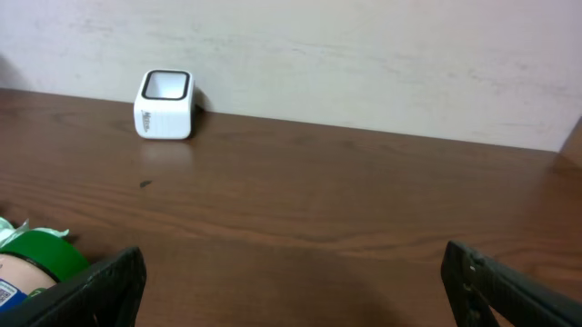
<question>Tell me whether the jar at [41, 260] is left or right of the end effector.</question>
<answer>Left, judging by the image.</answer>
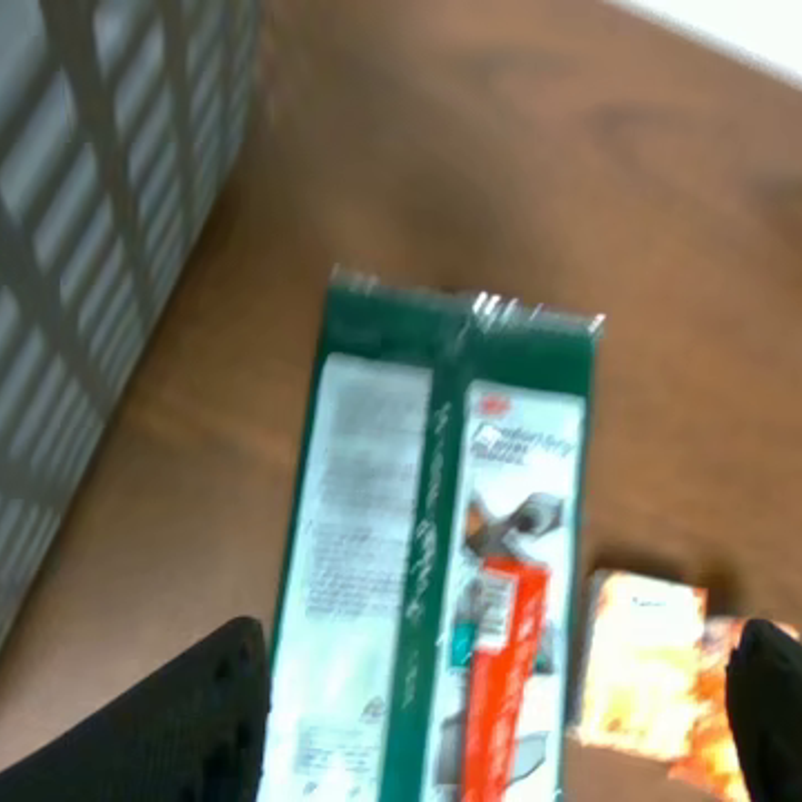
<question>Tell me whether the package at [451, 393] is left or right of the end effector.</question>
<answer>Left, judging by the image.</answer>
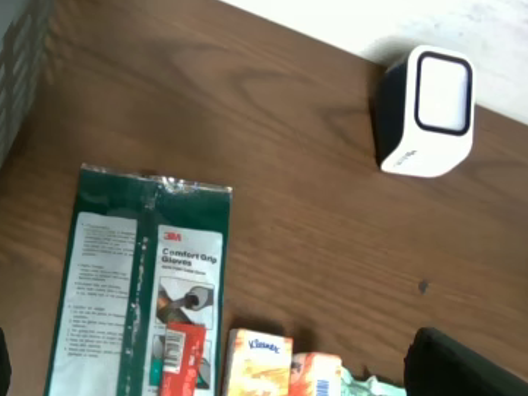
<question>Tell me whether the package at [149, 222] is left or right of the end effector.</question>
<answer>Left, judging by the image.</answer>
